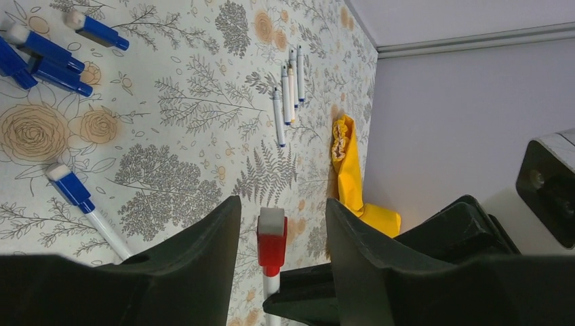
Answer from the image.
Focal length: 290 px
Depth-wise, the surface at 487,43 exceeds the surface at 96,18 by 20 inches.
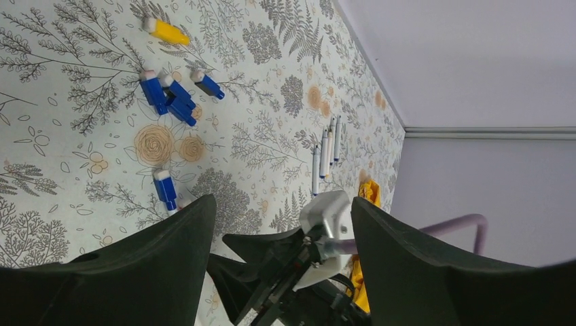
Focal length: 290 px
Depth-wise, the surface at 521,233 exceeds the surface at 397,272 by 25 inches.
